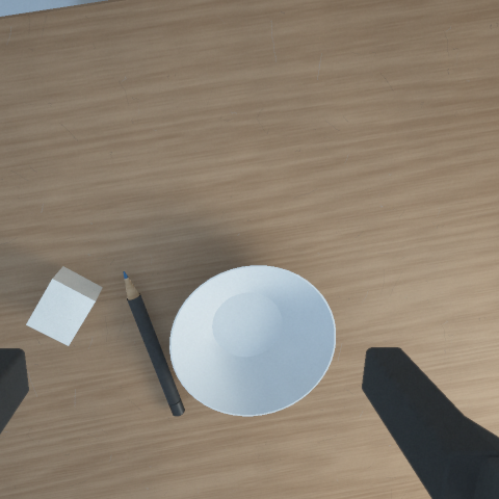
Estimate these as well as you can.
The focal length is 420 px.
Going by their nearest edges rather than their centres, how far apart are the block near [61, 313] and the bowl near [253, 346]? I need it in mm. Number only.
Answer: 55
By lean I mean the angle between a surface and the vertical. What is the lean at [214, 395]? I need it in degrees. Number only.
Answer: 43
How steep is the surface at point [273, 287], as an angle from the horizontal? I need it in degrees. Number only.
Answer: 43
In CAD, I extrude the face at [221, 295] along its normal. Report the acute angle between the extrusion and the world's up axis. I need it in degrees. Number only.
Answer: 42
